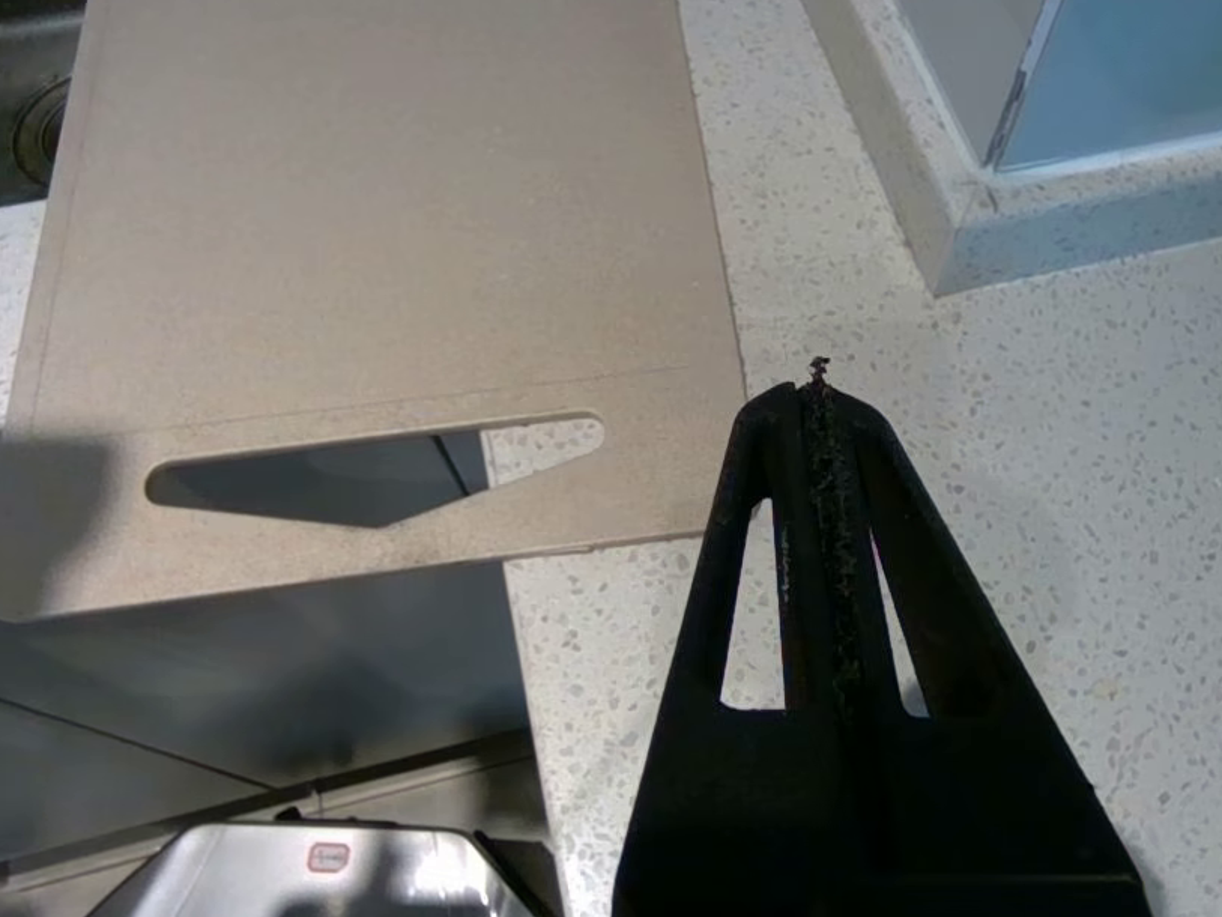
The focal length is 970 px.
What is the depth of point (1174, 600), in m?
0.303
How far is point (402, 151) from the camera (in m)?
0.380
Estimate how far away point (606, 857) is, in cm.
26.9
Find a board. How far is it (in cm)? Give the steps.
Location: (369, 208)
Edge pixels: (36, 263), (722, 263)
Apparent span = 722 - 36 = 686 px
True span: about 25.5 cm
Distance = focal length * true span / apparent span = 970 * 25.5 / 686 = 36.1 cm
